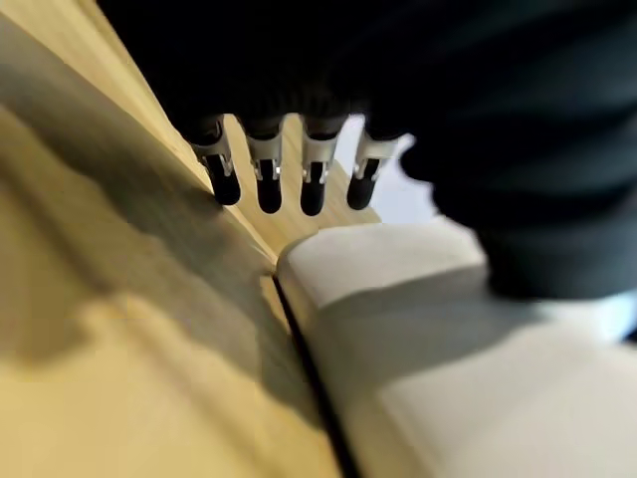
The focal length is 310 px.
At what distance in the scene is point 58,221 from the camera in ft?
0.16

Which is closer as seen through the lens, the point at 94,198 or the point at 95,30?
the point at 94,198

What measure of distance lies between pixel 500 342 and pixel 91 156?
0.10m

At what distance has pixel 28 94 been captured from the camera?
0.213 ft

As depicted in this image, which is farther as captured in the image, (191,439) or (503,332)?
(503,332)

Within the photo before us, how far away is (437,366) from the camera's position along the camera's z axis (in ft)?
0.22

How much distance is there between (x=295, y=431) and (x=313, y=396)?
0.059ft

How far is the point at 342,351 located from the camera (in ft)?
0.27

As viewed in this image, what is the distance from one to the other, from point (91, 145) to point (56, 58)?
0.05m

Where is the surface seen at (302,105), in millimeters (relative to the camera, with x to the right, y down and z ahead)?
(-5, -33, 68)

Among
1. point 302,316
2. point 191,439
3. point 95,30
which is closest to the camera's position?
point 191,439

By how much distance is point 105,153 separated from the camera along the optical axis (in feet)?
0.25

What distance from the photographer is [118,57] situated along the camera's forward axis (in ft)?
0.52

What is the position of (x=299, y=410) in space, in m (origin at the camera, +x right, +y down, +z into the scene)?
(-0.006, 0.035, 0.072)

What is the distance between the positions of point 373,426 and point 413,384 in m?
0.01

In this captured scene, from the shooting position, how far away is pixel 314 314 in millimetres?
93

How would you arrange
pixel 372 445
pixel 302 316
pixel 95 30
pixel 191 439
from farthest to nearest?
pixel 95 30
pixel 302 316
pixel 372 445
pixel 191 439

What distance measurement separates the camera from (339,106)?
0.212 feet

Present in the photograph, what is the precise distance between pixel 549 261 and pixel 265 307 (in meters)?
0.07

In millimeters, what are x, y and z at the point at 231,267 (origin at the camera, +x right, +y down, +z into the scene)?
(-30, 3, 99)

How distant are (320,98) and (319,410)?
0.244 ft

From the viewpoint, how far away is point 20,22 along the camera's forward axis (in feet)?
0.30

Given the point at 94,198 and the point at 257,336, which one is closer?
the point at 94,198
